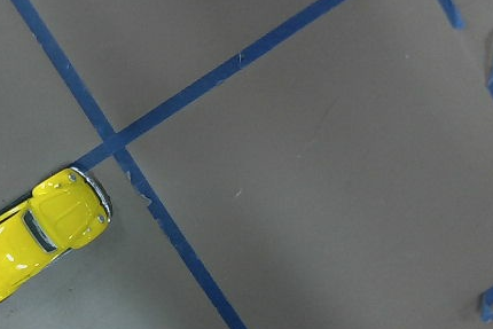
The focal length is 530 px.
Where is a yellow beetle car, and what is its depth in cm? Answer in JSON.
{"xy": [64, 213], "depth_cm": 31.4}
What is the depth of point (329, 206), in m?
0.347
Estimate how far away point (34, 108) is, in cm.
32.9
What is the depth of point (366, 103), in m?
0.341
